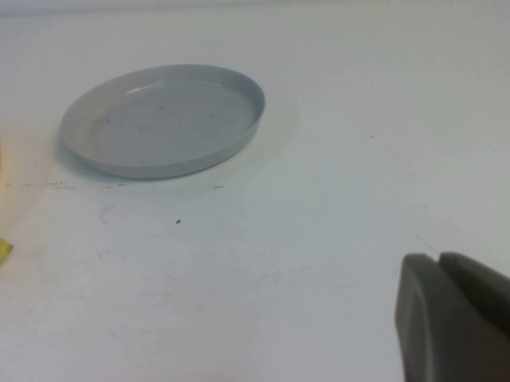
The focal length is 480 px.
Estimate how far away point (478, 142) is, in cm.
40.3
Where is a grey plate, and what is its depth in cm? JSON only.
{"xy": [174, 119], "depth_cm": 45.3}
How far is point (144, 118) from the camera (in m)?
0.456
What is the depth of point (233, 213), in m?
0.348
